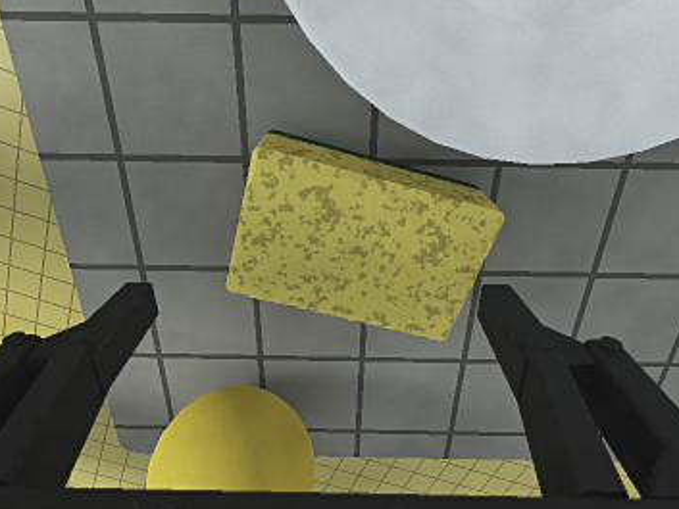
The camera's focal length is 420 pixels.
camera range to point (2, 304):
19.7cm.
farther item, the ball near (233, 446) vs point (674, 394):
Point (674, 394).
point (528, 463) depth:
24.9cm.
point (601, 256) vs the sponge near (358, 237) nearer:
The sponge near (358, 237).
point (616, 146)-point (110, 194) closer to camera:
Point (616, 146).
